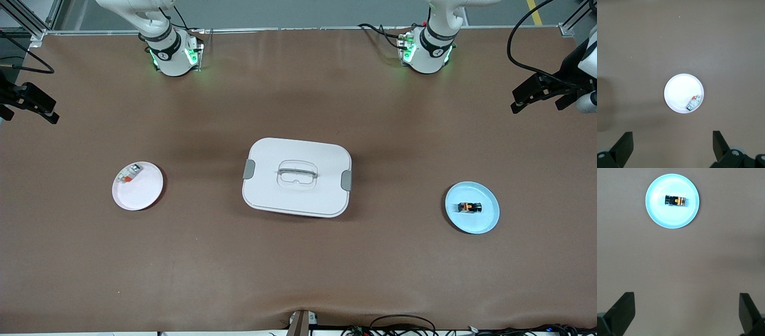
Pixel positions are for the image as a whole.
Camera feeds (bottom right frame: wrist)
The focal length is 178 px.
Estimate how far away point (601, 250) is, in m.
0.66
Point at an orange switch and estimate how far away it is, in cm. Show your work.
Location: (675, 200)
Opposite edges: (664, 199), (684, 202)
Size in the image = sqrt((684 - 664)^2 + (202 - 199)^2) = 20 px
Physical size: about 6.7 cm
Depth = focal length * physical size / size in the image = 178 * 6.7 / 20 = 59.6 cm
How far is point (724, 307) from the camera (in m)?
0.68
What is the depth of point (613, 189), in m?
0.62
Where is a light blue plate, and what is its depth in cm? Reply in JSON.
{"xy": [658, 214], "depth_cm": 62.6}
